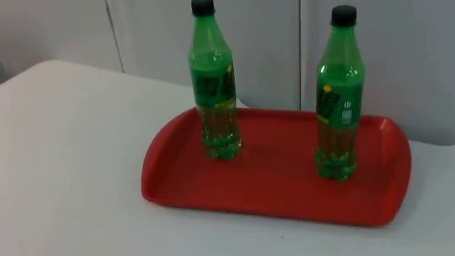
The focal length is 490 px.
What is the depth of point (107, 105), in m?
0.940
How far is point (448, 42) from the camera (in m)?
0.687
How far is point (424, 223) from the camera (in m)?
0.629
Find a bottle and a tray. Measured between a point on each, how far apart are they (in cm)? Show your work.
Bottle: pixel (210, 56), depth: about 66.3 cm
Tray: pixel (271, 178), depth: about 71.5 cm
Gap across the image: about 18.6 cm
Depth gap = 71.5 - 66.3 = 5.2 cm
Total distance = sqrt(gap across the image^2 + depth gap^2) = sqrt(18.6^2 + 5.2^2) = 19.3 cm
